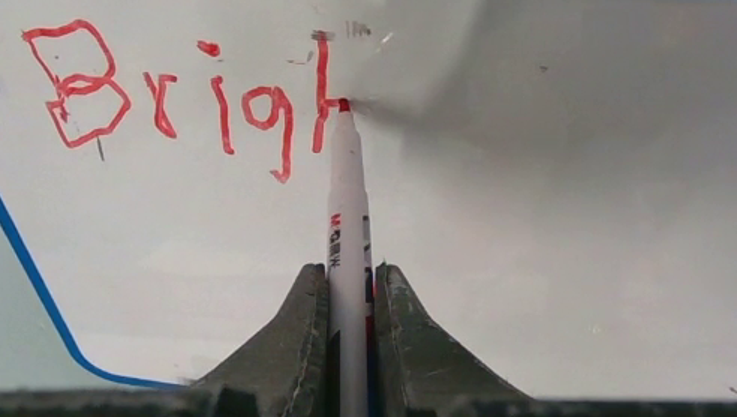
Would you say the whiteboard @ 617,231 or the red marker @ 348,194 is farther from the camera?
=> The whiteboard, by depth.
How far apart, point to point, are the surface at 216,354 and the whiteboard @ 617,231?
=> Estimated: 17.0 cm.
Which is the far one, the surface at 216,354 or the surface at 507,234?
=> the surface at 216,354
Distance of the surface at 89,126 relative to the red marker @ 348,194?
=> About 9.9 cm, straight-line.
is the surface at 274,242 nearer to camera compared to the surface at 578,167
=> no
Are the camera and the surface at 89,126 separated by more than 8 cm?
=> yes
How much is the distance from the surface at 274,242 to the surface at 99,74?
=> I'd say 7.7 cm.
